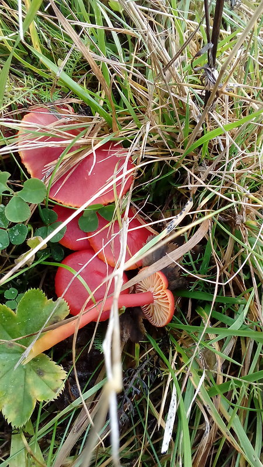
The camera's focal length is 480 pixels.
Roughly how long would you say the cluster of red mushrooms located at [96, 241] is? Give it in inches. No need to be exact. 4 inches
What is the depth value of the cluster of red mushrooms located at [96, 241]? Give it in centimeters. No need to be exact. 21 centimeters
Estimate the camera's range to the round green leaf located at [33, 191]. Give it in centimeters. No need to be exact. 21 centimeters
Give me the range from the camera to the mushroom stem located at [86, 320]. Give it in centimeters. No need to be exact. 19 centimeters
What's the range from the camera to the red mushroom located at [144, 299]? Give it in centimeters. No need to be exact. 21 centimeters
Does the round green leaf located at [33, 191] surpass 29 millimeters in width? no
